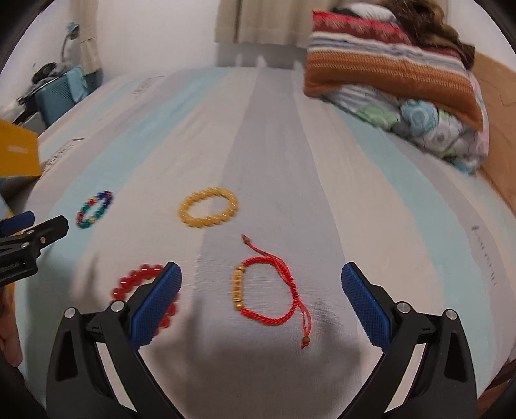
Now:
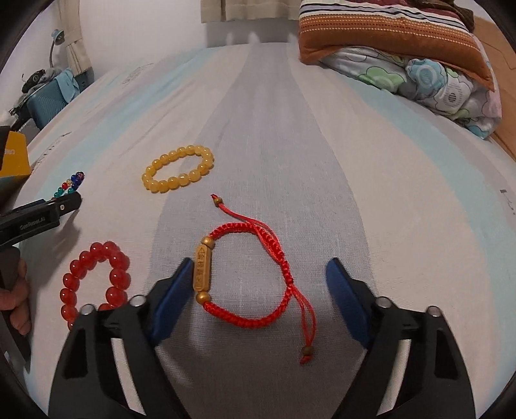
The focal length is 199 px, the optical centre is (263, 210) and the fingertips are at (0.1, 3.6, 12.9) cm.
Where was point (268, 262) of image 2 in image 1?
[282, 284]
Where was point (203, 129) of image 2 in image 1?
[225, 170]
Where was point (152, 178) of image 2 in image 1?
[188, 213]
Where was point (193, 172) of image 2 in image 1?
[224, 214]
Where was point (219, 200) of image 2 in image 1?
[247, 239]
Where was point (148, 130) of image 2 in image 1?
[172, 160]
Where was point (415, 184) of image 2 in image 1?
[391, 231]
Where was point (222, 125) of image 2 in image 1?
[240, 168]
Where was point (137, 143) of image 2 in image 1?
[164, 173]
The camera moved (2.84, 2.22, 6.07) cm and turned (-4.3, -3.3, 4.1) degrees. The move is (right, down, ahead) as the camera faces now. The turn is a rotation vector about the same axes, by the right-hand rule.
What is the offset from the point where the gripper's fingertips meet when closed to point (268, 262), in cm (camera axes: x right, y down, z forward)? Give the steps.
Same point in image 1: (282, 284)
Lens distortion: small
Corrected for the turn = (282, 284) rotated by (4.3, 3.3, -4.1) degrees = (298, 266)
Disparity in x = 298 - 268 = 30 px
Pixels from centre = 298 - 263 = 35 px
Depth = (focal length * move right - pixels from centre * move ahead) / disparity = (199 * 2.84 - 35 * 6.07) / 30 = (565.16 - 212.45) / 30 = 352.71 / 30 = 11.8 cm
Right of the camera = (x - centre x) * depth / focal length = (268 - 263) * 11.8 / 199 = 0.3 cm
Down from the camera = (y - centre y) * depth / focal length = (262 - 210) * 11.8 / 199 = 3.1 cm
Offset = (right, down, depth) - fingertips = (0.3, 3.1, 11.8) - (0.1, 3.6, 12.9) = (0.2, -0.5, -1.1) cm
Would the fingertips close on that exact spot? yes
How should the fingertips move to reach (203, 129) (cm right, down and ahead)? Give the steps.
Same point in image 1: (225, 170)
Lens distortion: too large to triangulate
Depth ≈ 22.1 cm
Right of the camera ≈ -7.3 cm
Down from the camera ≈ -9.9 cm
Offset = (right, down, depth) - fingertips = (-7.3, -9.9, 22.1) - (0.1, 3.6, 12.9) = (-7.4, -13.5, 9.2) cm
Would the fingertips close on that exact spot? no
